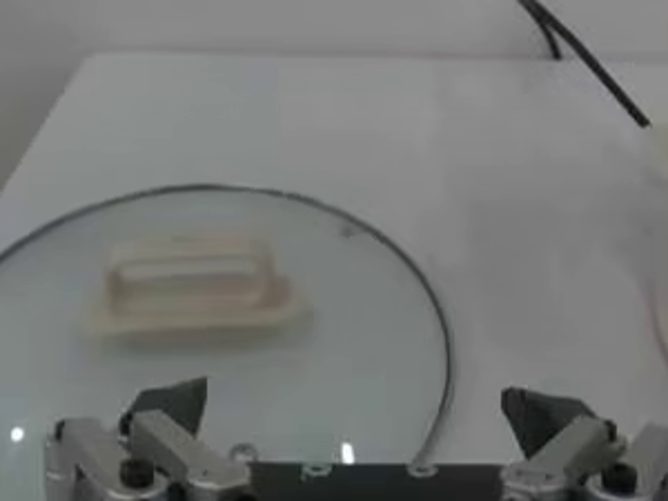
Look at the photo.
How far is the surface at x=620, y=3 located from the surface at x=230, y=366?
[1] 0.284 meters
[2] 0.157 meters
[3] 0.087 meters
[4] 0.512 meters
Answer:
[4] 0.512 meters
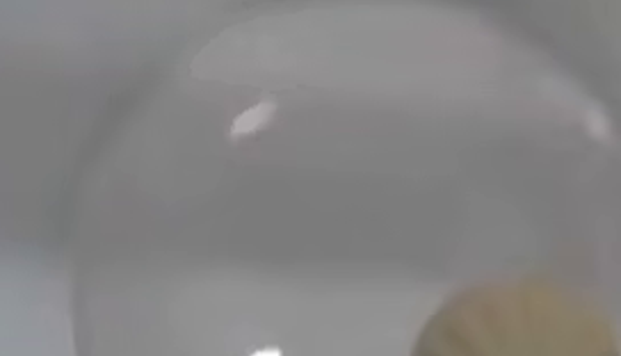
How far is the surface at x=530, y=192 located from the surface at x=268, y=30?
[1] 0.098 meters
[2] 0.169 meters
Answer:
[2] 0.169 meters
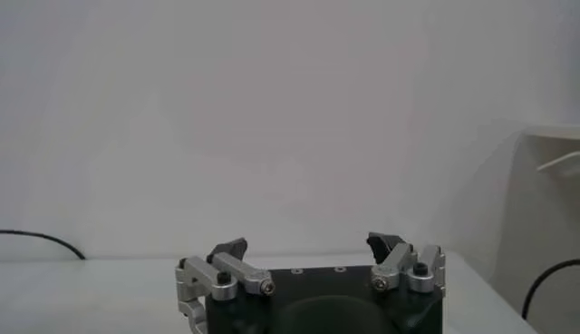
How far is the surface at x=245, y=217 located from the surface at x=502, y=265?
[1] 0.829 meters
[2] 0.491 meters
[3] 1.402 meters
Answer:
[2] 0.491 meters
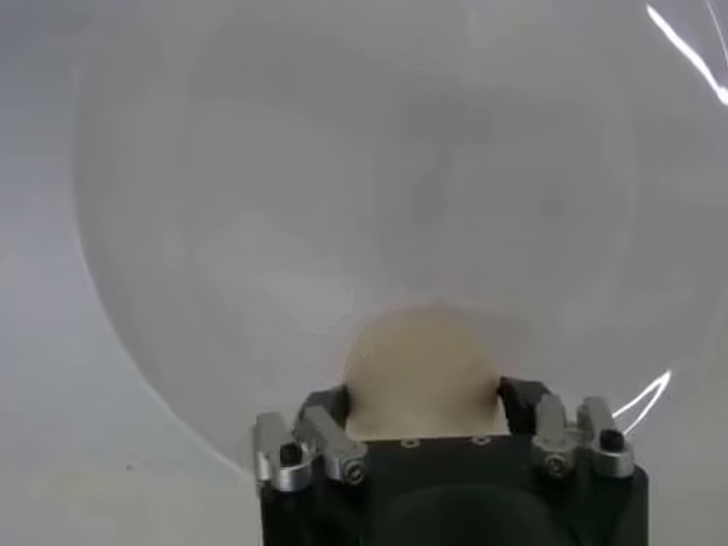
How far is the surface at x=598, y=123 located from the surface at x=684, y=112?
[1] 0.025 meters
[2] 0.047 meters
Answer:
[2] 0.047 meters
